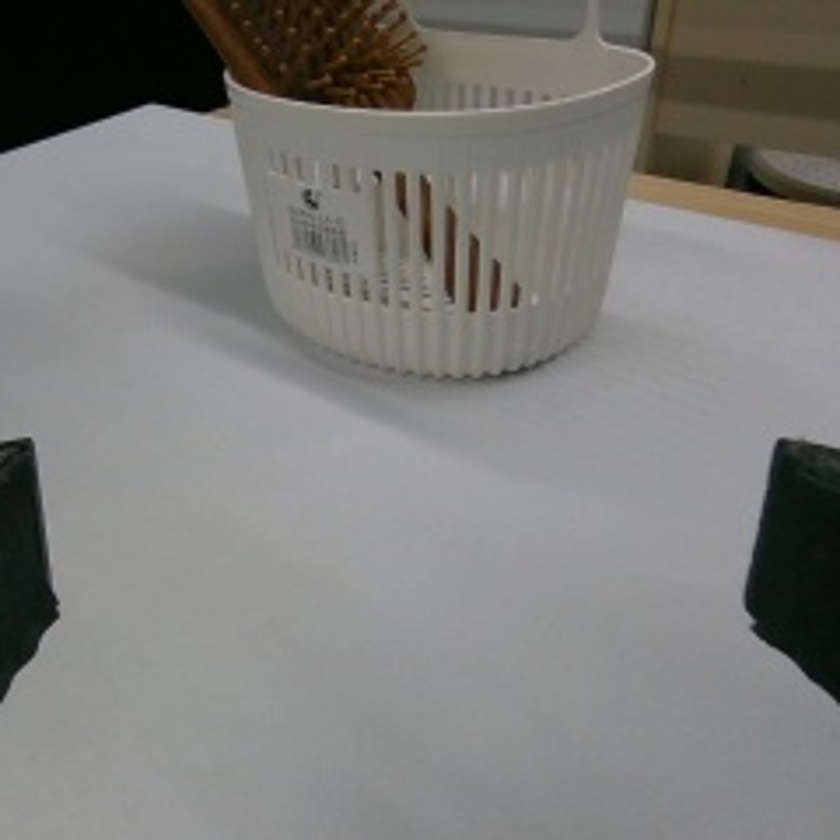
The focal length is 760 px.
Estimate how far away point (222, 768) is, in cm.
17.3
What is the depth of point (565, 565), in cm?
21.5
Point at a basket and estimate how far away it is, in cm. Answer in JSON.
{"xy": [439, 208], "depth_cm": 24.6}
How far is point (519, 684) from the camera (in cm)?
18.5
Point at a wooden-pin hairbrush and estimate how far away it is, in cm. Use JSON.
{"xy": [309, 50], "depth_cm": 29.0}
